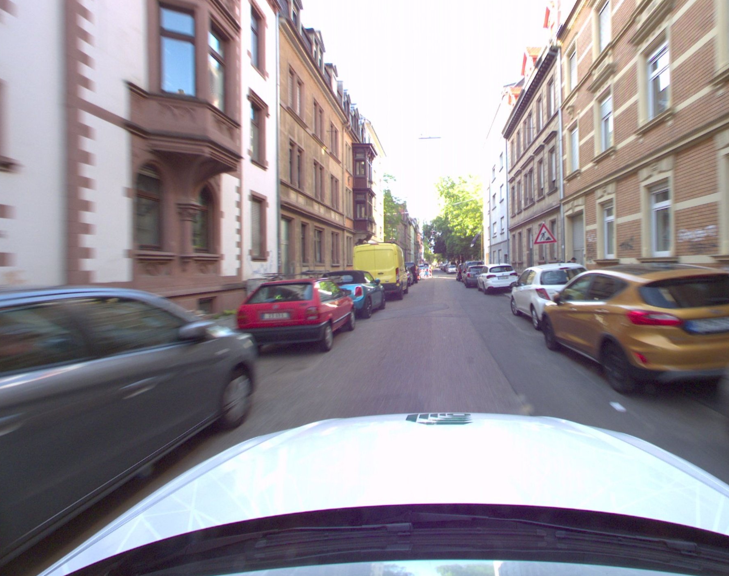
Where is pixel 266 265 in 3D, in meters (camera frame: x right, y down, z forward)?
(-3.44, -0.88, 15.42)

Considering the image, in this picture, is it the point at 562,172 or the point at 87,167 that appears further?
the point at 562,172

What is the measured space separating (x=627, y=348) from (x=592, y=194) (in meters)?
11.4

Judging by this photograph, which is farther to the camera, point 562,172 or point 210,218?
point 562,172

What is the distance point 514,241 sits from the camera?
28.1 m

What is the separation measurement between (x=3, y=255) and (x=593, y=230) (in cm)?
1511

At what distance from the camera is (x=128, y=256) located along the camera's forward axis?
8.75 metres

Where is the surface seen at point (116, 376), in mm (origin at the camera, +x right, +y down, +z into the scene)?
(-1454, 513, 2738)

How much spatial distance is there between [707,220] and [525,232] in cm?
1682

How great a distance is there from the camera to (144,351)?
10.1 ft

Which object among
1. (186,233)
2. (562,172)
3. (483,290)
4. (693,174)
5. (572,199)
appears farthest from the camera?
(483,290)

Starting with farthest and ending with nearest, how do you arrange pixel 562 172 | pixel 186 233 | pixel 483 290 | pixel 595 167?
1. pixel 483 290
2. pixel 562 172
3. pixel 595 167
4. pixel 186 233

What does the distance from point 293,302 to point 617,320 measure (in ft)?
16.7

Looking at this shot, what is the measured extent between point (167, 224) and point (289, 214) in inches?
306

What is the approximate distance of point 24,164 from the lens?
6.91 meters

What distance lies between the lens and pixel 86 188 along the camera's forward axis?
7.75m

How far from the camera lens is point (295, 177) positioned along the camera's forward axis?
18398mm

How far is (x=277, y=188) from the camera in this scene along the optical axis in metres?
16.3

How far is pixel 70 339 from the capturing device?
8.88 feet

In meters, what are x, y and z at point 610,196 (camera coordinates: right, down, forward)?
(8.13, -2.98, 11.71)

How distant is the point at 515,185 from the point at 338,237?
42.5 ft

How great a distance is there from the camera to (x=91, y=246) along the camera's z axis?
25.9 feet

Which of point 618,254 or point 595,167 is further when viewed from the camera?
point 595,167
